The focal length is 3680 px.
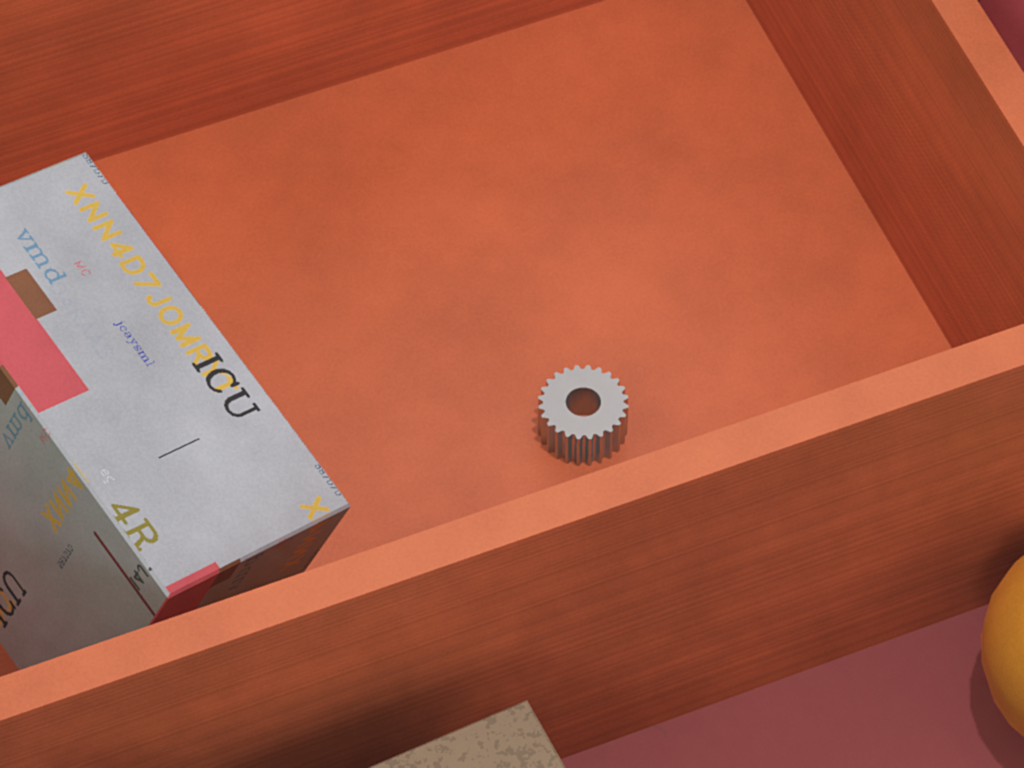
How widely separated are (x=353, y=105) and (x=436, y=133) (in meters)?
0.028

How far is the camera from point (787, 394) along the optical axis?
3.573 feet

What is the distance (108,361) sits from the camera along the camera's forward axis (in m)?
0.954

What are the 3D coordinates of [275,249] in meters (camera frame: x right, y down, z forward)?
(-0.072, -0.041, 1.120)

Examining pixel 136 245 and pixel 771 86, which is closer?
pixel 136 245

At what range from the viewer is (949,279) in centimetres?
108.1

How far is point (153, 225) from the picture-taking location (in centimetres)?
112.6

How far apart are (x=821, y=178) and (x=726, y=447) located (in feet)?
0.716

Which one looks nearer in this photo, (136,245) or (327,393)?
(136,245)

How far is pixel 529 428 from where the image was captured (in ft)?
3.550

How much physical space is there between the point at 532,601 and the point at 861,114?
0.234 m

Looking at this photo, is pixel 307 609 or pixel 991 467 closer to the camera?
pixel 307 609

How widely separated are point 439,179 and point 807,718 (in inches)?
8.53

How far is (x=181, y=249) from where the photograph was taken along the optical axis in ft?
3.675

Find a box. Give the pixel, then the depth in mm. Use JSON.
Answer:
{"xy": [129, 434], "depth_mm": 944}

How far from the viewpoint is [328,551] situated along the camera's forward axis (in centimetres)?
105.7

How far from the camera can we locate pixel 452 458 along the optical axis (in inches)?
42.36

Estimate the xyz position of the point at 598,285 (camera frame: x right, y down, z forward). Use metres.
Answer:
(0.026, -0.030, 1.112)
